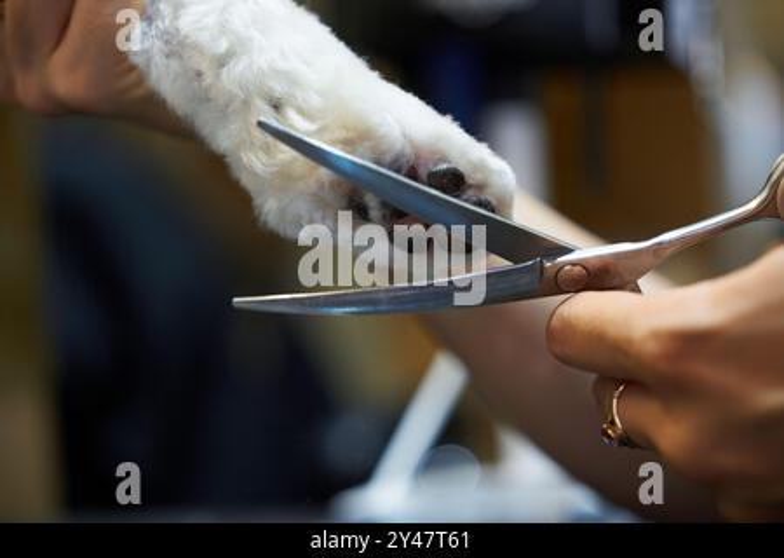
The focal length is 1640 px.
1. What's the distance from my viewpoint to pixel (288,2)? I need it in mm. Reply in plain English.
I'd estimate 499 millimetres.
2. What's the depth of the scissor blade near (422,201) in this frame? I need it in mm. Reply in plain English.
It's roughly 479 millimetres from the lens.
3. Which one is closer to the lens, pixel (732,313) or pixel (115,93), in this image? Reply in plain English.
That would be pixel (732,313).
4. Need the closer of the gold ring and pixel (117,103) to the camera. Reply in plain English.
Looks like the gold ring.
